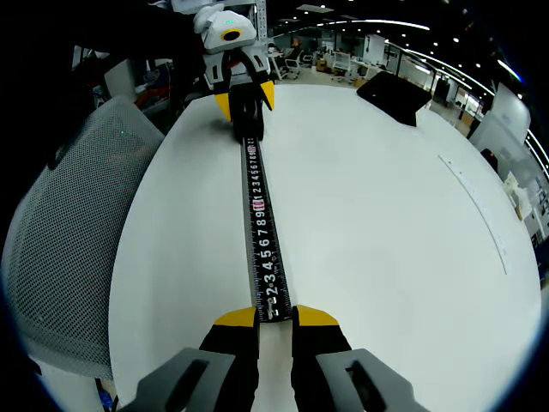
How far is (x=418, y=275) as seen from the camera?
0.436 ft

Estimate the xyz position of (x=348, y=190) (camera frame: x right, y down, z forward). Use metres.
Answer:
(0.083, -0.031, 0.195)

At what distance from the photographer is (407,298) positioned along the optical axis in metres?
0.122

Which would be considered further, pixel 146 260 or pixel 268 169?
pixel 268 169

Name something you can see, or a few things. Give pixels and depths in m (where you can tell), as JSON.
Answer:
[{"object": "grey mesh chair", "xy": [81, 223]}, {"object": "case", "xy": [250, 112], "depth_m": 0.226}, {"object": "blade", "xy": [259, 233], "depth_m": 0.156}]

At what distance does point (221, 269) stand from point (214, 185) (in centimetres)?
10.3

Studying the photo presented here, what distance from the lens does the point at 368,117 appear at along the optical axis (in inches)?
13.29

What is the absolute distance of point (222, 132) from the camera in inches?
11.21

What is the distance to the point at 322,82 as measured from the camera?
2.824m

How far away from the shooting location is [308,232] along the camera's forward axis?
0.165 metres

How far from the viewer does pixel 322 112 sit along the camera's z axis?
1.083 feet

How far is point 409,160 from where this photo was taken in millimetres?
242

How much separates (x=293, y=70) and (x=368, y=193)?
13.703 ft

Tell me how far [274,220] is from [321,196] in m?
0.061

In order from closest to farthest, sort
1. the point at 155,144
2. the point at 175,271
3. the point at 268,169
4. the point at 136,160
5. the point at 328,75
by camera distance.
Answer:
1. the point at 175,271
2. the point at 268,169
3. the point at 136,160
4. the point at 155,144
5. the point at 328,75

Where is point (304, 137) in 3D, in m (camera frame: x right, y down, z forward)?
(0.044, -0.126, 0.263)

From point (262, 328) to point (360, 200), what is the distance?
161 millimetres

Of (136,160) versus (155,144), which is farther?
(155,144)
